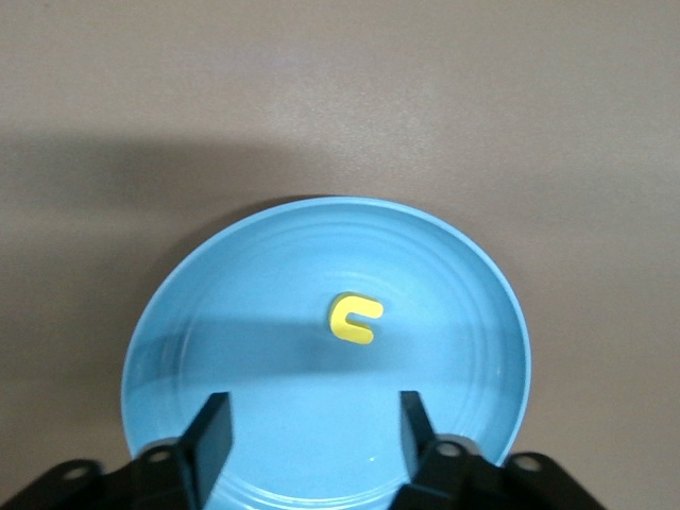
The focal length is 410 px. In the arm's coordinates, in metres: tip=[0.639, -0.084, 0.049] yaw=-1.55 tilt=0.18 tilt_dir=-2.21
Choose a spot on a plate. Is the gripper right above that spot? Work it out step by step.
Plate: at (213, 319)
Where the gripper would land: (307, 353)
Offset right in the image: about -0.045 m
Offset up in the image: about 0.022 m
Image right, in the arm's axes = (cos(yaw), sin(yaw)) = (cos(-1.55), sin(-1.55)) = (0.021, -1.000)
Image up, in the arm's axes = (-sin(yaw), cos(yaw)) = (1.000, 0.021)
Move = offset right * image right + offset up * image up = -0.045 * (0.021, -1.000) + 0.022 * (1.000, 0.021) = (0.021, 0.045) m
New position = tip + move = (0.639, -0.084) + (0.021, 0.045) = (0.660, -0.039) m
Length of the move = sqrt(0.021^2 + 0.045^2) = 0.050 m
Lined up (within 0.02 m)? 0.050 >= 0.02, so no
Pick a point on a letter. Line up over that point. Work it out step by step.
Letter: at (339, 317)
Where the gripper would land: (307, 353)
Offset right in the image: about 0.015 m
Offset up in the image: about 0.022 m
Image right, in the arm's axes = (cos(yaw), sin(yaw)) = (cos(-1.55), sin(-1.55)) = (0.021, -1.000)
Image up, in the arm's axes = (-sin(yaw), cos(yaw)) = (1.000, 0.021)
Move = offset right * image right + offset up * image up = 0.015 * (0.021, -1.000) + 0.022 * (1.000, 0.021) = (0.022, -0.015) m
New position = tip + move = (0.639, -0.084) + (0.022, -0.015) = (0.661, -0.099) m
Length of the move = sqrt(0.022^2 + (-0.015)^2) = 0.027 m
Lined up before the move (within 0.02 m)? 0.027 >= 0.02, so no
